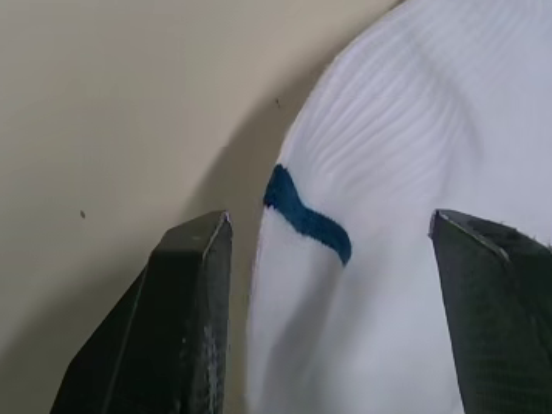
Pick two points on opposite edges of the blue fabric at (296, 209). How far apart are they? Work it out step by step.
Real size ≈ 2.2 cm
Opposite edges: (269, 180), (347, 261)
Size in the image = √((347 − 269)² + (261 − 180)²) = 112 px
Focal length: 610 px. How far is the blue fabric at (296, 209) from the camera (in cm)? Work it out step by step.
Distance = focal length × real size ÷ size in the image = 610 × 2.2 ÷ 112 = 12.0 cm
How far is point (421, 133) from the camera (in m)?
0.146
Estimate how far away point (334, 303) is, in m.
0.113
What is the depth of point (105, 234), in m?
0.121
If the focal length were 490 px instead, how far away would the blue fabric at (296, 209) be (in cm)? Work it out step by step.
Distance = focal length × real size ÷ size in the image = 490 × 2.2 ÷ 112 = 9.6 cm
